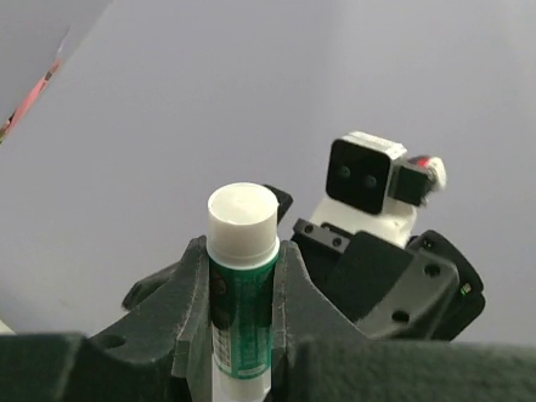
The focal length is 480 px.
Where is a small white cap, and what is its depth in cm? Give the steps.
Position in the image: (243, 209)
Edge pixels: (243, 183), (243, 266)
Size in pixels = 266 - 183 = 83 px
Actual size ≈ 2.2 cm
Distance = focal length · actual size / size in pixels = 480 · 2.2 / 83 = 12.7 cm
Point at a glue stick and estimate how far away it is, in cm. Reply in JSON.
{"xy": [243, 241], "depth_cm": 11.9}
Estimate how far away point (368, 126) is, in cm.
75.3
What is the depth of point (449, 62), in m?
0.735
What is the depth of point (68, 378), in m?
0.035
